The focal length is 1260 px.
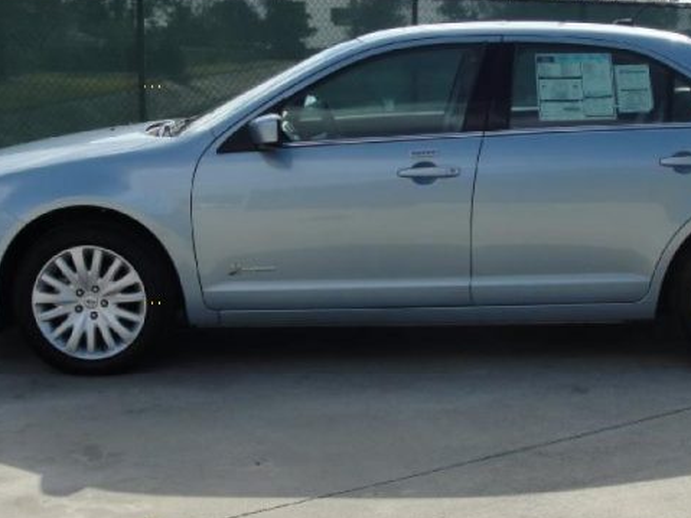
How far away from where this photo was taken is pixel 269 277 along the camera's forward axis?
611 centimetres

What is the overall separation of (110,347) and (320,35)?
23.4ft

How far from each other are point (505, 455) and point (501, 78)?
201cm

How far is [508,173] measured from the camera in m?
6.00

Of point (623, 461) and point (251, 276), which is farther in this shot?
point (251, 276)

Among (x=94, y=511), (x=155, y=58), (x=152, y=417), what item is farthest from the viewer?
(x=155, y=58)

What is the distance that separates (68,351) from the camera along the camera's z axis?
6209 mm

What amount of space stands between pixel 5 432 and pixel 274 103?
6.45 ft

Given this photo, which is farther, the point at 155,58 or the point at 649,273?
the point at 155,58

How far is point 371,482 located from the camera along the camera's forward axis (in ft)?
15.7

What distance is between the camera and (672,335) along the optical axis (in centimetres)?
690

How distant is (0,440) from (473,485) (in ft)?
6.60

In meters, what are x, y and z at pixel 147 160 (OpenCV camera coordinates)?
(-0.94, -0.47, 6.12)

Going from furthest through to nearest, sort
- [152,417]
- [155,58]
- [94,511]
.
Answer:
[155,58] → [152,417] → [94,511]

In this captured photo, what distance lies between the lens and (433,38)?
6.26 meters

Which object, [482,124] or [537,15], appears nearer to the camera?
[482,124]

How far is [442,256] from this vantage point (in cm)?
605

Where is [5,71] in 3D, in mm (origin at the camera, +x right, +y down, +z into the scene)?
(-3080, -1703, 11657)

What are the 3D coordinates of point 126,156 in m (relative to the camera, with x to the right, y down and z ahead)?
(-1.05, -0.49, 6.16)

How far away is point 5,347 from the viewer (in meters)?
6.90

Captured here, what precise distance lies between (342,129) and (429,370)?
1277 mm

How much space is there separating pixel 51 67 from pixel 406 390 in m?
6.99

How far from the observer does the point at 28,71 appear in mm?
11754
